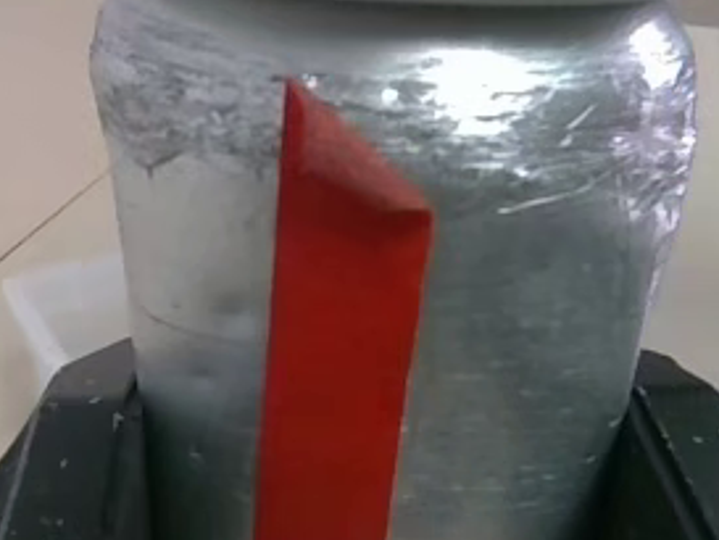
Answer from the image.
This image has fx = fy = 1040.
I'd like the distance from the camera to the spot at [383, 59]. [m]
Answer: roughly 0.064 meters
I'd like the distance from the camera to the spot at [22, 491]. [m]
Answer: roughly 0.069 meters
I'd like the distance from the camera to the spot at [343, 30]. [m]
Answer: roughly 0.064 meters
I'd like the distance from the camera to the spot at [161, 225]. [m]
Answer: roughly 0.069 meters
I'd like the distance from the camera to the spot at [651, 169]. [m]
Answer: roughly 0.071 meters
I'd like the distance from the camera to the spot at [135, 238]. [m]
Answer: roughly 0.073 meters
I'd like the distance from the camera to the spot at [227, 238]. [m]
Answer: roughly 0.067 meters
